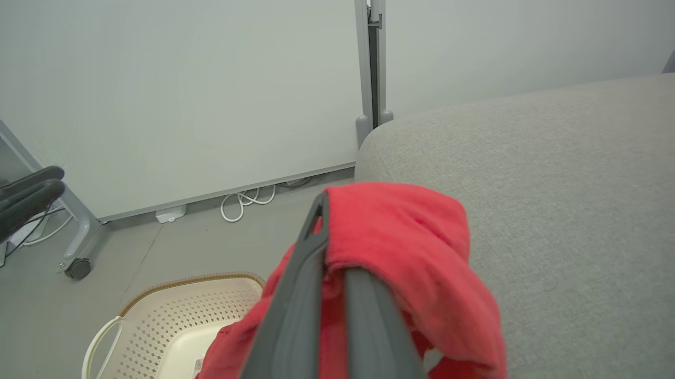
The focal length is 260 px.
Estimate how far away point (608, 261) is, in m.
0.201
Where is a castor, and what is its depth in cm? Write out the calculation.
Location: (79, 268)
Edges: (71, 278), (87, 259)
Size in the image = √((87 − 71)² + (278 − 259)²) = 25 px
Real size ≈ 6.8 cm
Depth = focal length × real size / size in the image = 260 × 6.8 / 25 = 70.7 cm
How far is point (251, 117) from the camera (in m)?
0.733
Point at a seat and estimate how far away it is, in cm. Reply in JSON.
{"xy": [554, 210], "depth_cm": 24.8}
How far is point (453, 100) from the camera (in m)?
0.804
